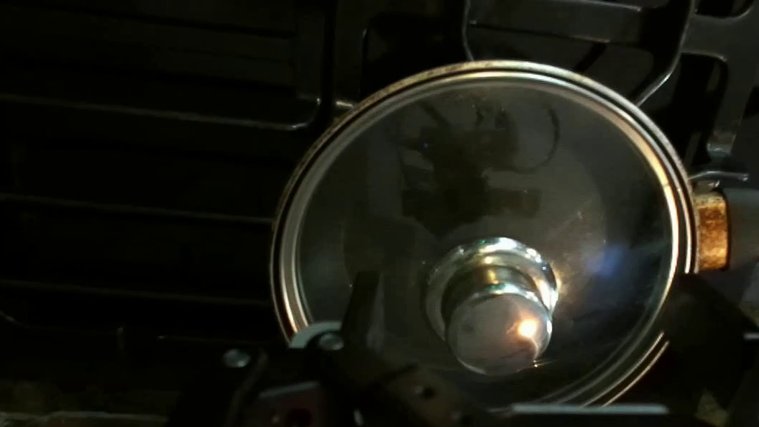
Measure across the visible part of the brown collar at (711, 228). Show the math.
Actual size ≈ 3.8 cm
Edge pixels: (710, 191), (713, 269)
Size in the image = √((713 - 710)² + (269 - 191)²) = 78 px
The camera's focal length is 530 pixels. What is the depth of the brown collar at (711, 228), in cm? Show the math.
Depth = focal length · actual size / size in the image = 530 · 3.8 / 78 = 25.8 cm
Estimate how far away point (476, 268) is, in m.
0.219
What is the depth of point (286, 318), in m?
0.249
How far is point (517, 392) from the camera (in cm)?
28.0
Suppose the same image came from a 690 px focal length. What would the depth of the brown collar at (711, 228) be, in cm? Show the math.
Depth = focal length · actual size / size in the image = 690 · 3.8 / 78 = 33.6 cm
